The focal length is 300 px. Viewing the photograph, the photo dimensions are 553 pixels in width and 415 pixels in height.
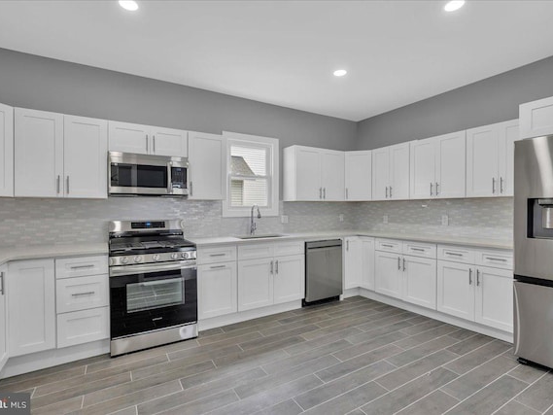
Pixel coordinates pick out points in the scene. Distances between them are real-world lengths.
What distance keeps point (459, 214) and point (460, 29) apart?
2.24m

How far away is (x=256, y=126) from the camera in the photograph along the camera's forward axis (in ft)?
14.5

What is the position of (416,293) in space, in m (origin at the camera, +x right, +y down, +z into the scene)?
(1.77, 1.09, 3.82)

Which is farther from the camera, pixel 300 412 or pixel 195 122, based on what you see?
pixel 195 122

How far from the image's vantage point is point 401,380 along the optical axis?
7.80ft

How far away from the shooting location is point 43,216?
119 inches

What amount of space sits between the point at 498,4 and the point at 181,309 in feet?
12.5

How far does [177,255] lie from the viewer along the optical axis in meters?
3.07

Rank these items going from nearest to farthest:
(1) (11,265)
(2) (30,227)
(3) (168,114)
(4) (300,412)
(4) (300,412) → (1) (11,265) → (2) (30,227) → (3) (168,114)

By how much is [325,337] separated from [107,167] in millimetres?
2855

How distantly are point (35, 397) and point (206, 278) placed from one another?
5.36ft

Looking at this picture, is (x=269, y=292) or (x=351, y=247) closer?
(x=269, y=292)

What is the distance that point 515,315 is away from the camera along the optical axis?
106 inches

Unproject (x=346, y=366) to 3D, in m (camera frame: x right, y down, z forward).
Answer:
(0.60, 1.36, 2.58)

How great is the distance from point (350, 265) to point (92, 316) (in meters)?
3.26

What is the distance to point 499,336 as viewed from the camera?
312 centimetres

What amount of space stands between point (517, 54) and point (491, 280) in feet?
7.61

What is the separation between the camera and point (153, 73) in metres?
3.47

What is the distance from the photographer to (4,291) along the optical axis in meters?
2.32

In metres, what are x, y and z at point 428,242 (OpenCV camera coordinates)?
(1.84, 0.42, 3.67)

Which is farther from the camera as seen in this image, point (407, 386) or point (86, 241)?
point (86, 241)

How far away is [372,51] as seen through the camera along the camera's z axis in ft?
9.95

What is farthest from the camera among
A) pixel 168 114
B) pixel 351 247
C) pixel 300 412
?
pixel 351 247
